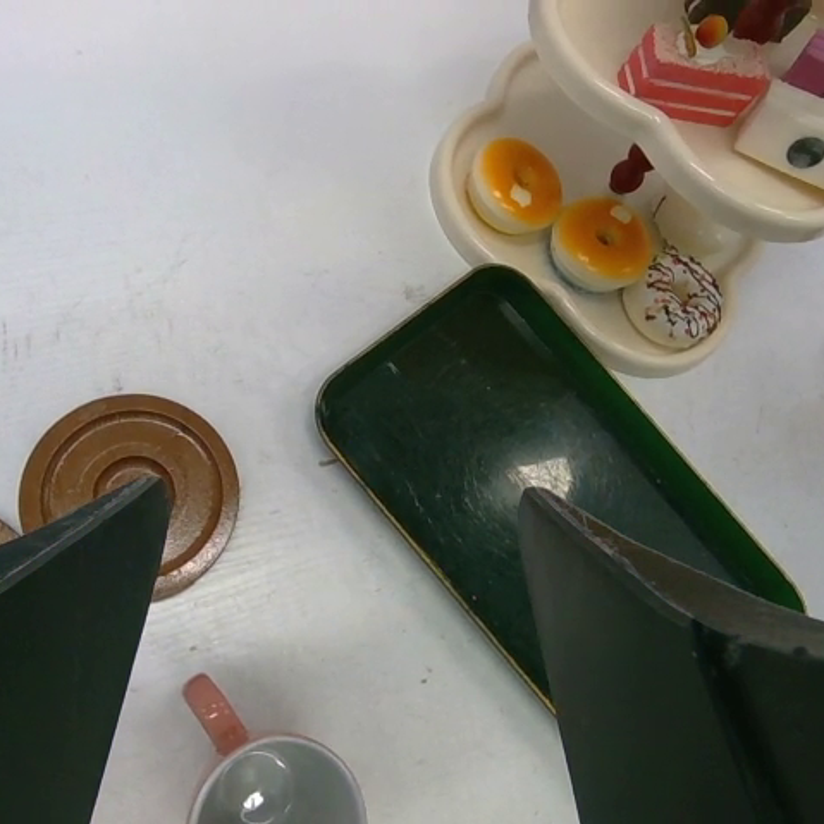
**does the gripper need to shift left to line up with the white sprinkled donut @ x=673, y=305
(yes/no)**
No

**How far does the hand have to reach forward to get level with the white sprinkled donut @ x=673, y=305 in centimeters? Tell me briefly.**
Around 26.8 cm to go.

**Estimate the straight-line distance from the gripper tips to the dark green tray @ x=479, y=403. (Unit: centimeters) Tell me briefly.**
About 29.0 cm.

